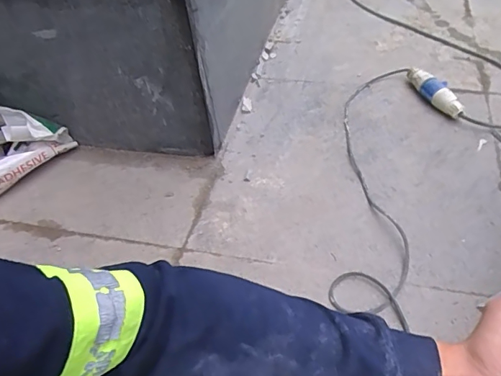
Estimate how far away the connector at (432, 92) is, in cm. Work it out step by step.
Edge pixels: (410, 68), (460, 113)
True size ≈ 16.7 cm
Apparent size = √((460 - 410)² + (113 - 68)²) = 67 px
Focal length ≈ 450 px
Distance = focal length · true size / apparent size = 450 · 16.7 / 67 = 112.2 cm
